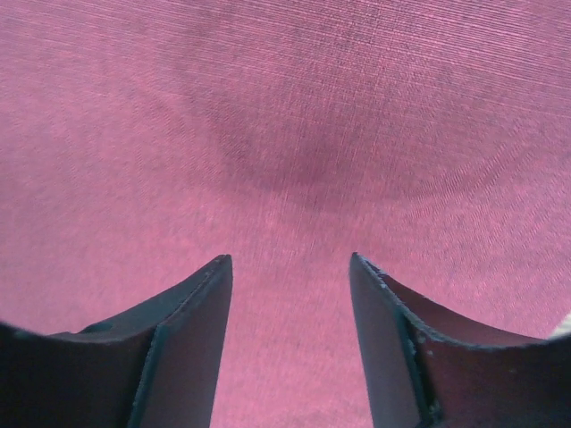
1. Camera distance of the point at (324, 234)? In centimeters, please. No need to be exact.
Around 19 cm.
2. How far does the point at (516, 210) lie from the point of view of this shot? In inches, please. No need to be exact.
Approximately 7 in.
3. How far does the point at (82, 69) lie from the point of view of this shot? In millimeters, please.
Its depth is about 159 mm.
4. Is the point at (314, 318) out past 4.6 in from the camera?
yes
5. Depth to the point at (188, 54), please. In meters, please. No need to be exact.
Somewhere near 0.15 m.
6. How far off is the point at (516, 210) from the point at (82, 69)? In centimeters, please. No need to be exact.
The distance is about 22 cm.
